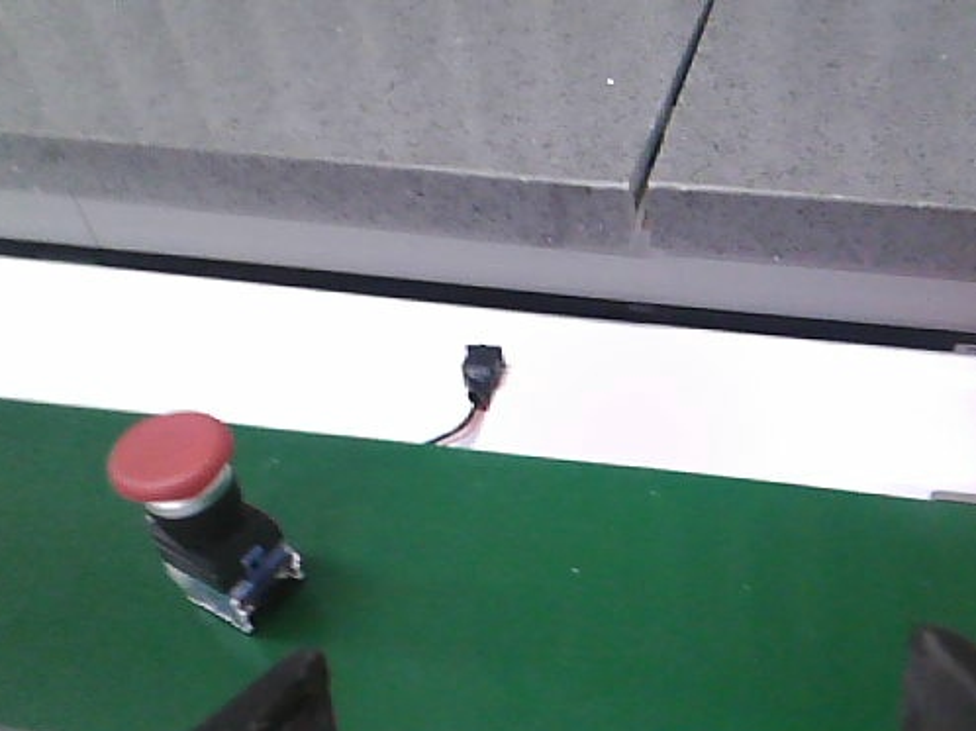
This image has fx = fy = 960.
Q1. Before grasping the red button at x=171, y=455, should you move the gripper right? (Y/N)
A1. N

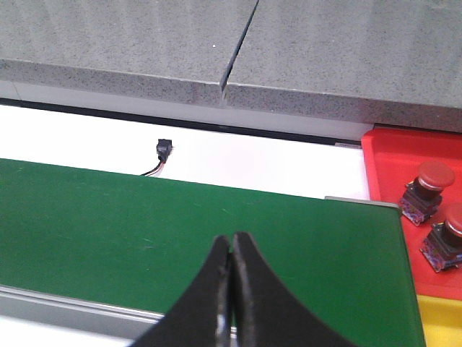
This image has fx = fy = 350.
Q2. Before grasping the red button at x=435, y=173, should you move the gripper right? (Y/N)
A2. Y

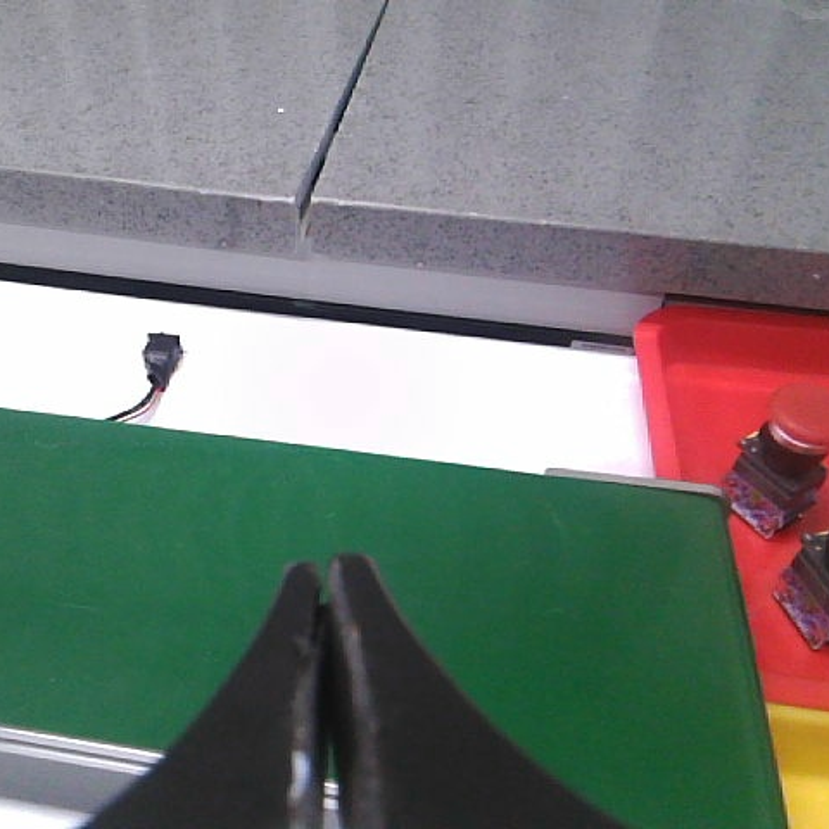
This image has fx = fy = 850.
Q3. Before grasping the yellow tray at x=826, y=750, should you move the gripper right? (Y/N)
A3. Y

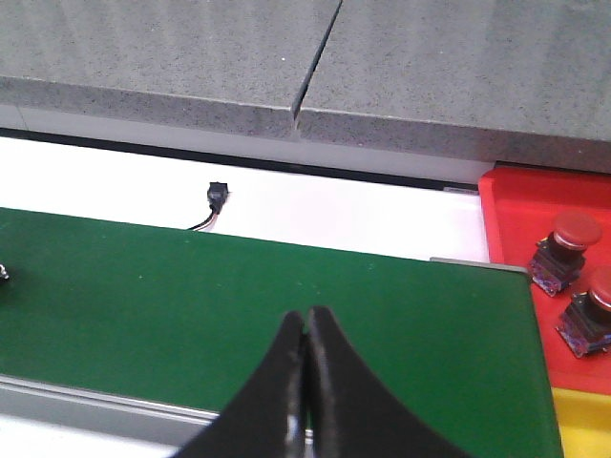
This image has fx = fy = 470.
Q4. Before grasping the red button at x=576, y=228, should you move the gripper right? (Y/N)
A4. Y

